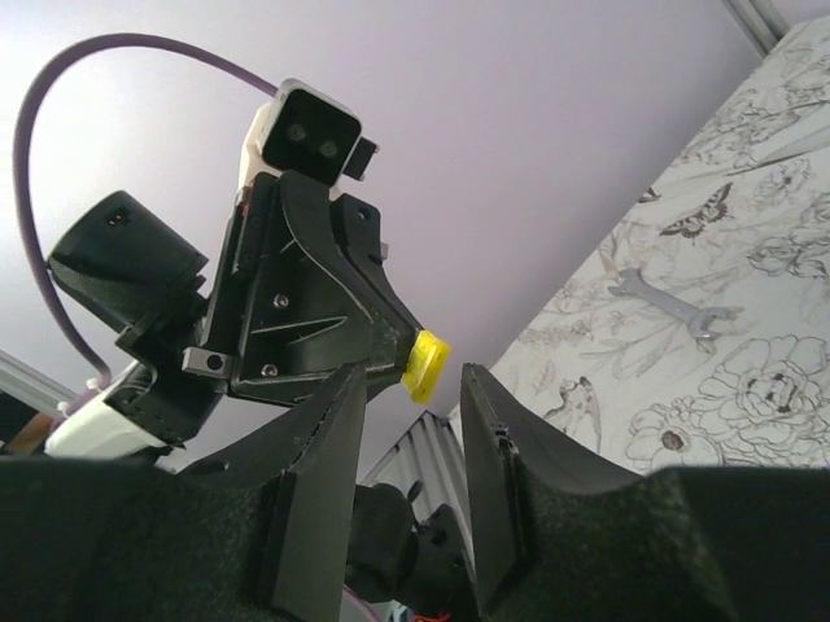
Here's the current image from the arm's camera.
Which way is the silver wrench near x=698, y=318, left or right of the gripper jaws?
right
my fingertips and the yellow fuse near x=431, y=353: how far apart?
1.2cm
fingertips to the silver wrench near x=698, y=318, forward component along the gripper's axis only?
22.3cm
